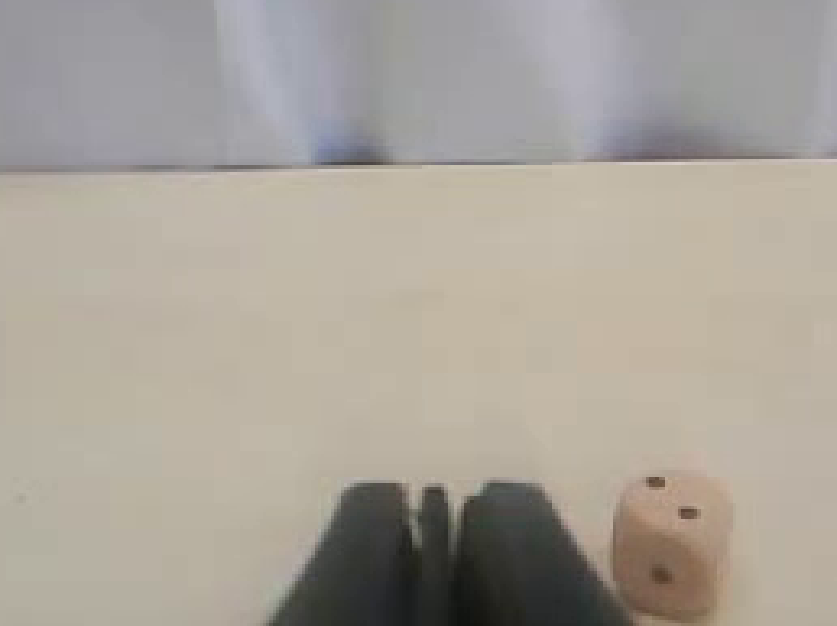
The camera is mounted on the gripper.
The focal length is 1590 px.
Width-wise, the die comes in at 29 millimetres.
